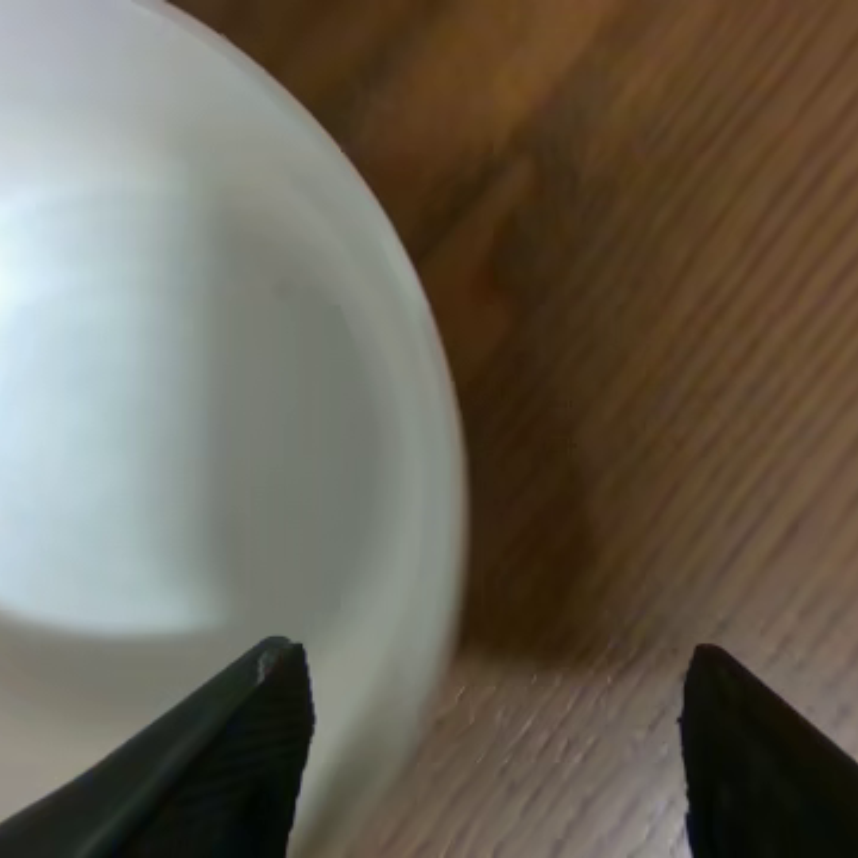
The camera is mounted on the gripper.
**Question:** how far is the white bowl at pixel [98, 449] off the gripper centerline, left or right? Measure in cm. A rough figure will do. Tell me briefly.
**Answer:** Just about 7 centimetres left.

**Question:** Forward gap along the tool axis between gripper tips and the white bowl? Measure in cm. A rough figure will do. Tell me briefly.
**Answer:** 4 centimetres along the approach axis.

